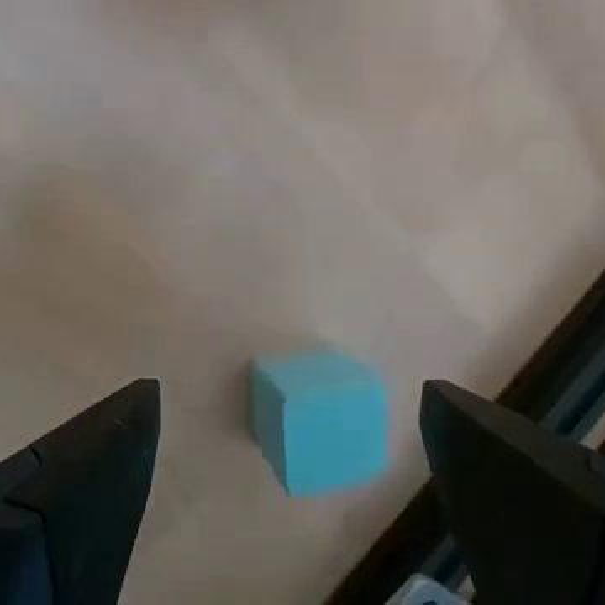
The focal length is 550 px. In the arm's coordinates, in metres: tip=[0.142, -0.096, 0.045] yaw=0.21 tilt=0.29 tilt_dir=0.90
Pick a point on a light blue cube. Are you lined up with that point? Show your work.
Light blue cube: at (320, 412)
Where the gripper would land: (232, 335)
Gap right in the image: about 0.017 m
Gap up in the image: about -0.015 m
Image right, in the arm's axes = (cos(yaw), sin(yaw)) = (cos(0.21), sin(0.21)) = (0.978, 0.208)
Image up, in the arm's axes = (-sin(yaw), cos(yaw)) = (-0.208, 0.978)
Move = gap right * image right + gap up * image up = 0.017 * (0.978, 0.208) + (-0.015) * (-0.208, 0.978) = (0.020, -0.011) m
Target = tip + move = (0.142, -0.096) + (0.020, -0.011) = (0.162, -0.107) m
Length of the move = sqrt(0.020^2 + (-0.011)^2) = 0.023 m
Lined up (within 0.02 m)? 0.023 >= 0.02, so no
